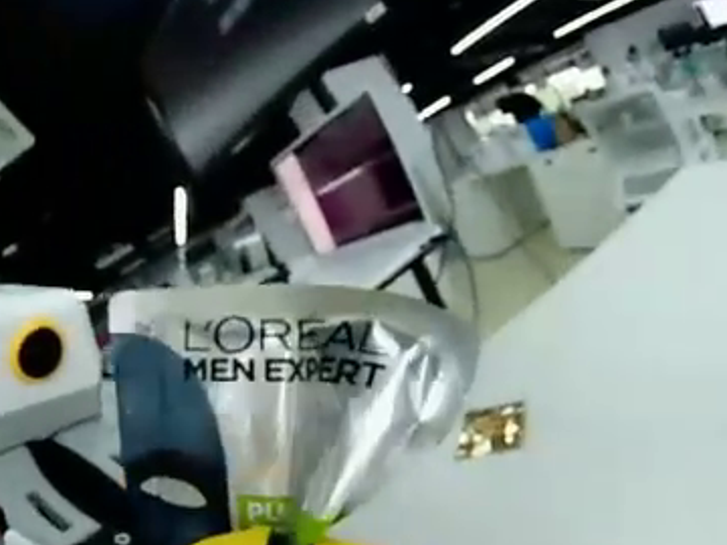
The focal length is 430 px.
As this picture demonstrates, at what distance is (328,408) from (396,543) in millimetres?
227

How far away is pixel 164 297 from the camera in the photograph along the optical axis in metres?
0.114

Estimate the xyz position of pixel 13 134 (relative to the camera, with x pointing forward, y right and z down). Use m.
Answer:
(1.782, -1.958, -0.921)

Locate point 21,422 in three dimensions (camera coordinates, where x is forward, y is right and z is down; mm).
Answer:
(124, -137, 57)

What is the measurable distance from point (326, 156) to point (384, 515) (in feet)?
1.986

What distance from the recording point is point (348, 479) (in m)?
0.104

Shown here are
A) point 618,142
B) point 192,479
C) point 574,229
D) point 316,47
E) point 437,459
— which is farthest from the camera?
point 574,229

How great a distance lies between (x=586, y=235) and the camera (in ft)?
8.741

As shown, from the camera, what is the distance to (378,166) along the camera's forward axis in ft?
2.205

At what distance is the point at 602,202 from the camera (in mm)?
2438

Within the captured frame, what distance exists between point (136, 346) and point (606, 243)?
2.380 ft

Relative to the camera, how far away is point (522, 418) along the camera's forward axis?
347 mm

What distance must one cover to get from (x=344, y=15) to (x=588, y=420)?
21.36 inches

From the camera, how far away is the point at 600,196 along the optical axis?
2.427 meters

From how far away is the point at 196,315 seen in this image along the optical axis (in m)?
0.112

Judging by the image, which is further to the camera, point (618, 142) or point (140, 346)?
point (618, 142)

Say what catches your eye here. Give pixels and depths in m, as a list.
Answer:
- pouch (275, 388): 0.109 m

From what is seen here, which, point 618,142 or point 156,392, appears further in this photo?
point 618,142
